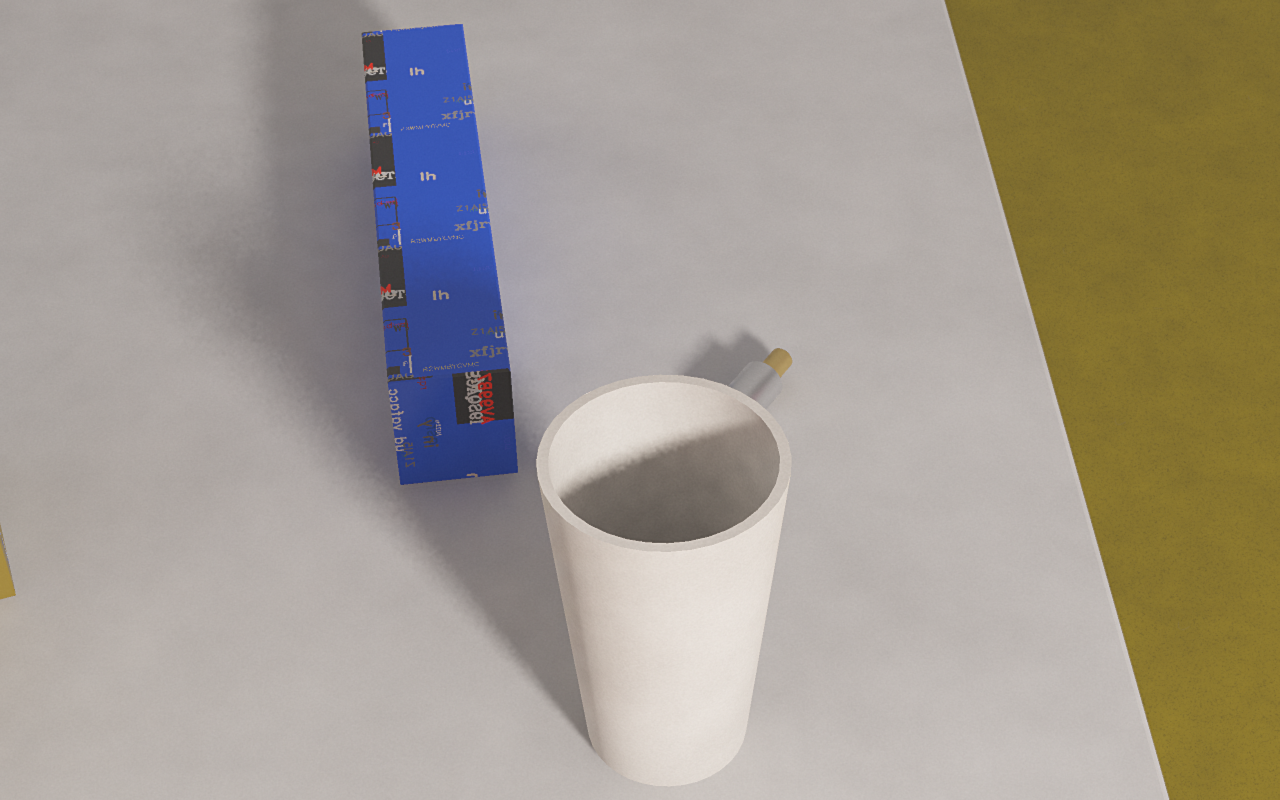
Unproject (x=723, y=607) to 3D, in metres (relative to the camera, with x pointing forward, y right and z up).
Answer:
(0.571, 0.022, -0.054)

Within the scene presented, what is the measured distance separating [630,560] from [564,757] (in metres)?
0.106

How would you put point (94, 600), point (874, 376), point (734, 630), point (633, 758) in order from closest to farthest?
point (734, 630) < point (633, 758) < point (94, 600) < point (874, 376)

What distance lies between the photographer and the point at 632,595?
56.3 centimetres

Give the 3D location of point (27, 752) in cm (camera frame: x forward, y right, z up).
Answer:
(64.0, -17.8, -10.2)

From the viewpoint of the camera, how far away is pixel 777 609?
2.218 ft

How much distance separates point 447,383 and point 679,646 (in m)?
0.151

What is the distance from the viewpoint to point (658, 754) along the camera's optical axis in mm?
615

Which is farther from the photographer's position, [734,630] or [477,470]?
[477,470]

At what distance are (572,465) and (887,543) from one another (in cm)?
14.3

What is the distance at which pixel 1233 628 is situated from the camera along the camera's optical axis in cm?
177.3

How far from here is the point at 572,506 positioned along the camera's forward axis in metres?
0.599

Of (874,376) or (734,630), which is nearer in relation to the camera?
(734,630)

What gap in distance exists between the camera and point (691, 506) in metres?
0.619

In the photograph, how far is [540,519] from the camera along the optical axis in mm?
706

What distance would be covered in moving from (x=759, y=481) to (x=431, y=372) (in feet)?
0.461

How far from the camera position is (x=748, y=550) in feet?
1.837

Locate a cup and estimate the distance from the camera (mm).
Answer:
(665, 601), 563 mm
